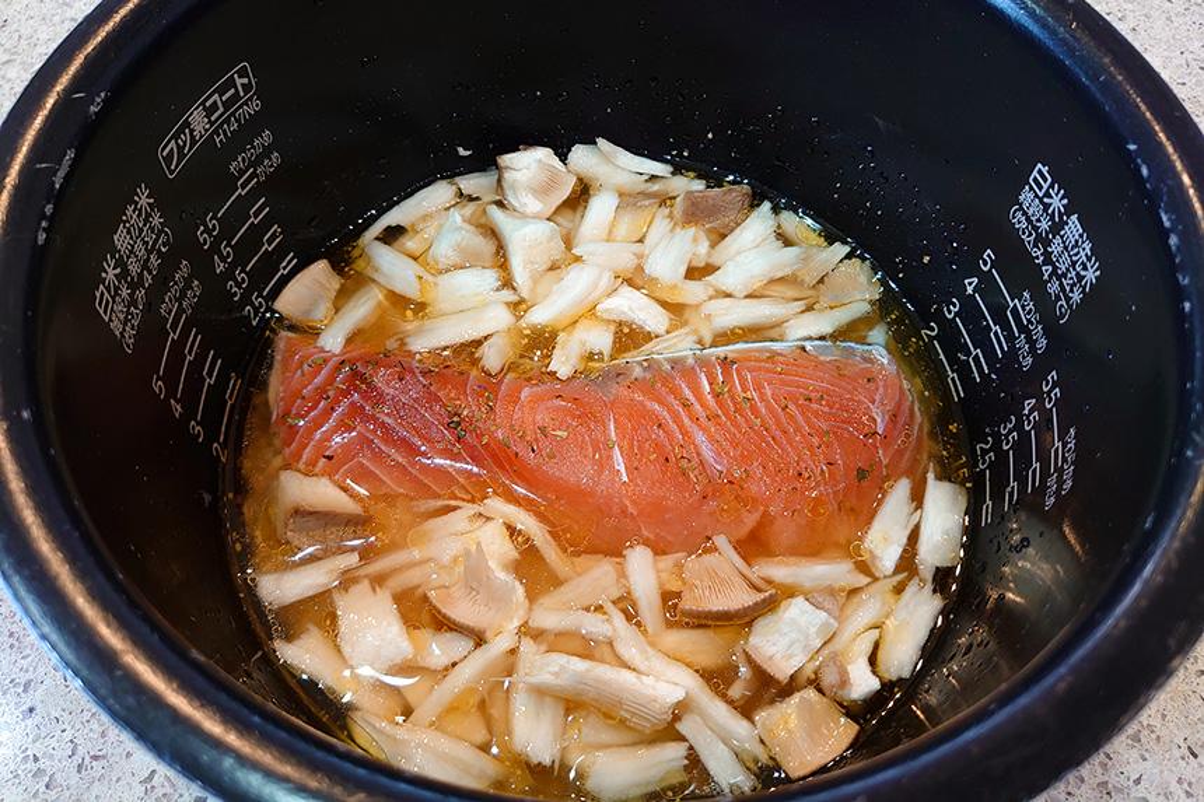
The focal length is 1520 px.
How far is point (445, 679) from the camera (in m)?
0.360
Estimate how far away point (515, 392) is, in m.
0.390
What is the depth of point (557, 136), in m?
0.449
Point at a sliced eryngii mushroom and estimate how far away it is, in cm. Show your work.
Location: (606, 689)
Edges: (528, 666), (675, 707)
Apparent size = √((675 - 528)² + (707 - 666)²) = 153 px
True size ≈ 3.5 cm
Distance = focal length × true size / apparent size = 1520 × 3.5 / 153 = 34.8 cm
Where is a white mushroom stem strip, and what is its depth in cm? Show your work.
Location: (693, 687)
Edges: (604, 605), (766, 759)
Apparent size = √((766 - 604)² + (759 - 605)²) = 224 px
True size ≈ 5.2 cm
Distance = focal length × true size / apparent size = 1520 × 5.2 / 224 = 35.3 cm
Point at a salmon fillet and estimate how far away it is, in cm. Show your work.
Location: (620, 441)
Edges: (273, 419), (917, 458)
Apparent size = √((917 - 273)² + (458 - 419)²) = 645 px
True size ≈ 16.3 cm
Distance = focal length × true size / apparent size = 1520 × 16.3 / 645 = 38.4 cm
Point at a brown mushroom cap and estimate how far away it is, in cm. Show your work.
Location: (720, 592)
Edges: (682, 578), (767, 608)
Apparent size = √((767 - 682)² + (608 - 578)²) = 90 px
True size ≈ 2.2 cm
Distance = focal length × true size / apparent size = 1520 × 2.2 / 90 = 37.2 cm
